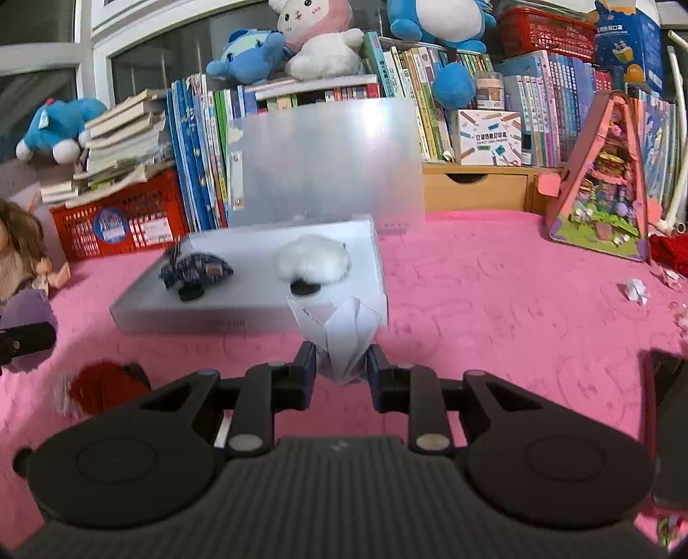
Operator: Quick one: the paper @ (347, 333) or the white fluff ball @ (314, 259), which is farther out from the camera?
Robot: the white fluff ball
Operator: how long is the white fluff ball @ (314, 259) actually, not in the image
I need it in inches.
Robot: about 3.3 in
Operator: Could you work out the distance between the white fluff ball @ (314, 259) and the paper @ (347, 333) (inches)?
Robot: about 8.8 in
